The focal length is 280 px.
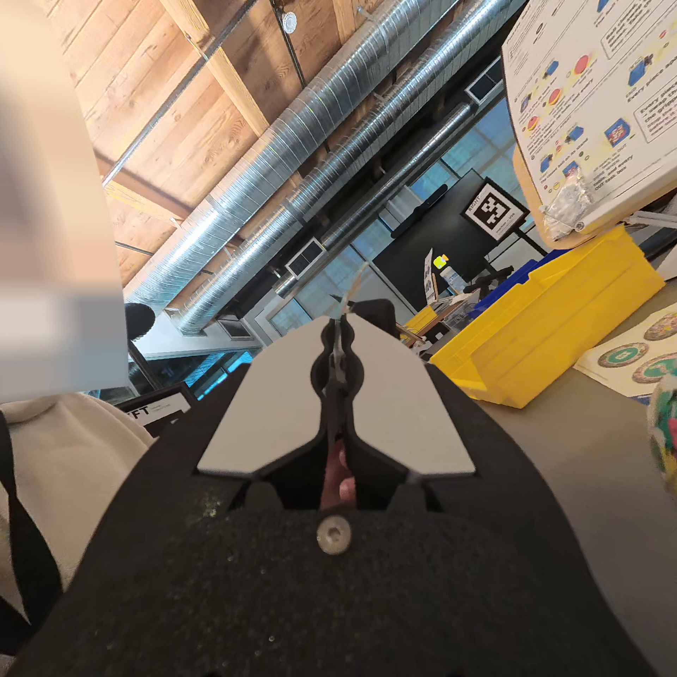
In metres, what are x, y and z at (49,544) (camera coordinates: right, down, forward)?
(-0.189, 0.134, 0.185)

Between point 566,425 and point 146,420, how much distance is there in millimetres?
766

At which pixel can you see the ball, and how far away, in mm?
(665,421), 88 mm

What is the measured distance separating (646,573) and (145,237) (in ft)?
13.05

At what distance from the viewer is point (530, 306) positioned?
382 millimetres

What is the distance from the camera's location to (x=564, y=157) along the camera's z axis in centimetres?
43.4

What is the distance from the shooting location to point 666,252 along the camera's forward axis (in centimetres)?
46.6

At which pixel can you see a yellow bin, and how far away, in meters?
[542, 329], 0.382 meters

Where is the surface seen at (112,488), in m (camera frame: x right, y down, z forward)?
(-0.193, 0.129, 0.243)

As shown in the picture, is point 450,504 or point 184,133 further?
point 184,133

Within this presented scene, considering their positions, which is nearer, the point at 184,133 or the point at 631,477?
the point at 631,477

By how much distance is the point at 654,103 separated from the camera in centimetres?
32.9

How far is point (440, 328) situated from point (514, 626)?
2.06 m

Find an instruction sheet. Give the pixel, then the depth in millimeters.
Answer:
(593,110), 389 millimeters

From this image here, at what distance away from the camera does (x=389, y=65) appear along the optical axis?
271.5 centimetres

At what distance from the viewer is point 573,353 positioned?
0.38 m

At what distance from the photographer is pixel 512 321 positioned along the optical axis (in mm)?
381

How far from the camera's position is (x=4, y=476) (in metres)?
0.20

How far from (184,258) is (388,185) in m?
3.23

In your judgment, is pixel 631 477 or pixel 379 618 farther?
pixel 631 477
